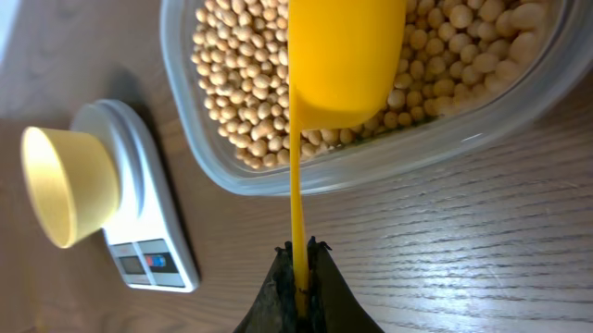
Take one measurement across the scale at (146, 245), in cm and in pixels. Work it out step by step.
True size ≈ 21.2 cm
Edges: (100, 101), (162, 290)
Apparent size = √((162 − 100)² + (290 − 101)²) = 199 px
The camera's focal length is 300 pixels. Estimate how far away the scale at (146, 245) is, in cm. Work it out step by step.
Distance from the camera = focal length × true size / apparent size = 300 × 21.2 / 199 = 32.0 cm
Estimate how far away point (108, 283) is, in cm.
46.9
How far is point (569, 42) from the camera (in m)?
0.068
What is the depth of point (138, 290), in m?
0.406
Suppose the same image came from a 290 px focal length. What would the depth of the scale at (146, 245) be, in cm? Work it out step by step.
Distance from the camera = focal length × true size / apparent size = 290 × 21.2 / 199 = 30.9 cm
